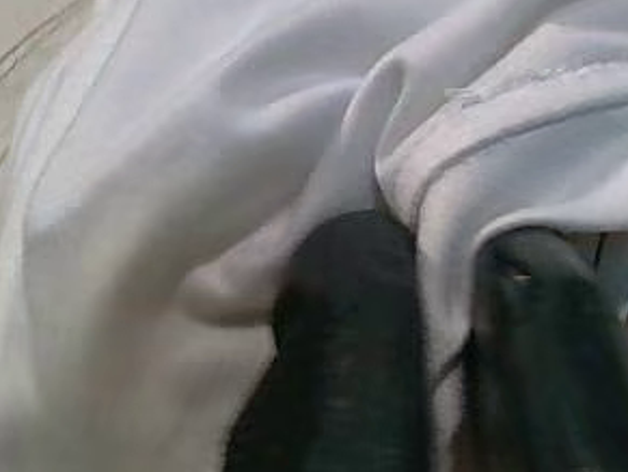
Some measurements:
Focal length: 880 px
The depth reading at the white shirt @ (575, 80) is 9.7 cm.
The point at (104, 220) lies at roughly 10.3 cm from the camera.
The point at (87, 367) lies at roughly 10.7 cm from the camera.
